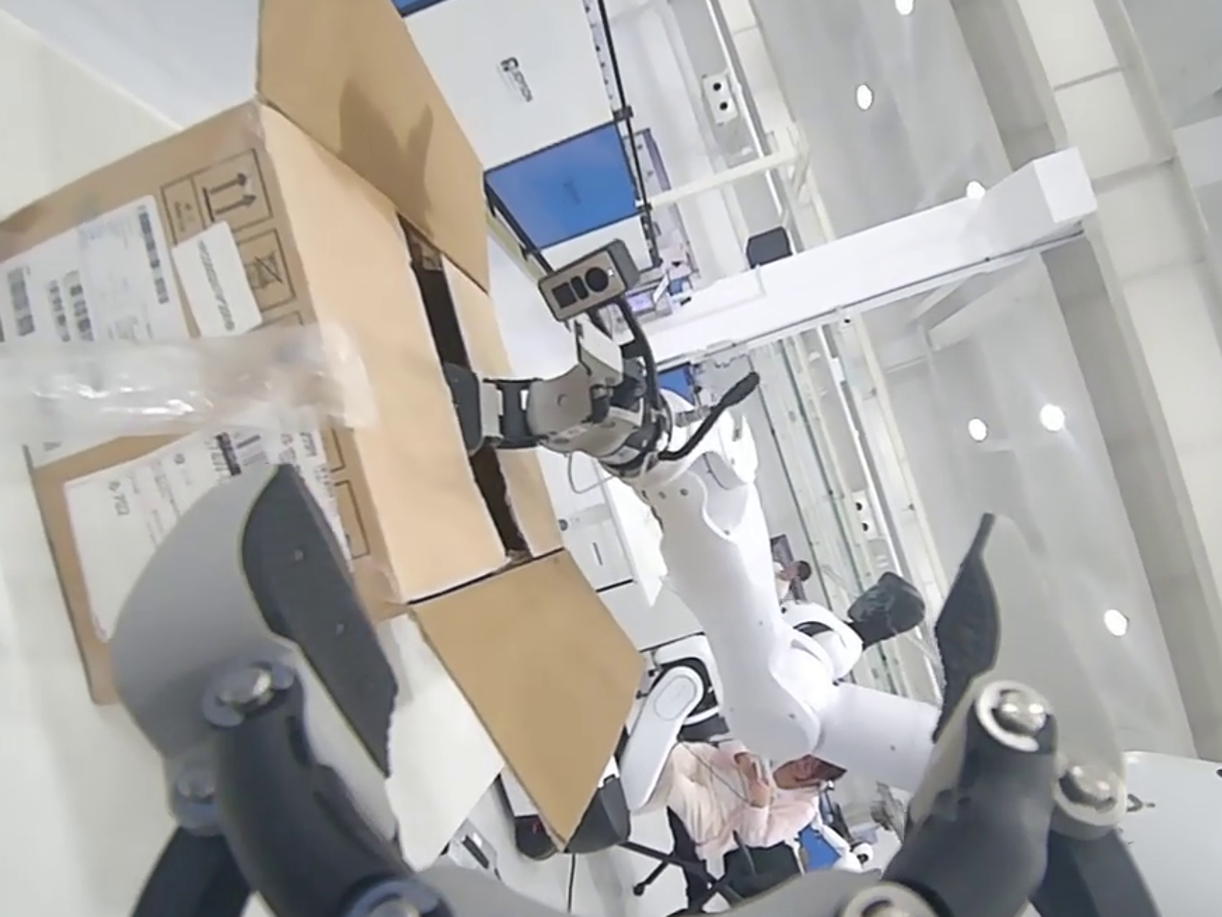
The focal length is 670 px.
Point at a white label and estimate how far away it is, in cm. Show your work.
Location: (209, 262)
Edges: (197, 234), (233, 335)
Size in the image = sqrt((233 - 197)^2 + (335 - 234)^2) = 107 px
Real size: about 4.6 cm
Distance = focal length * real size / size in the image = 670 * 4.6 / 107 = 28.8 cm
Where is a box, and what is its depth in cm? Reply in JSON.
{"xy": [334, 195], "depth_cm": 31.9}
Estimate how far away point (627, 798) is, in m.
2.20
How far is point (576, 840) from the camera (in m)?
2.07
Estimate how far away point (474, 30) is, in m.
3.03
